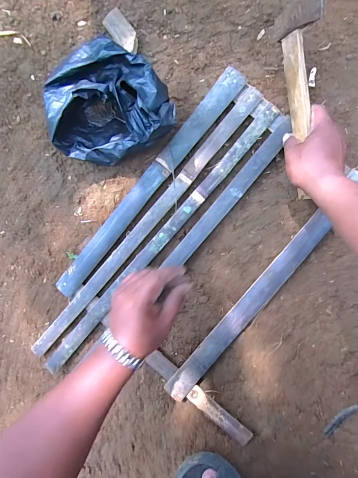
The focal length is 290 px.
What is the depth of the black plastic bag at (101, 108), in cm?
44.9
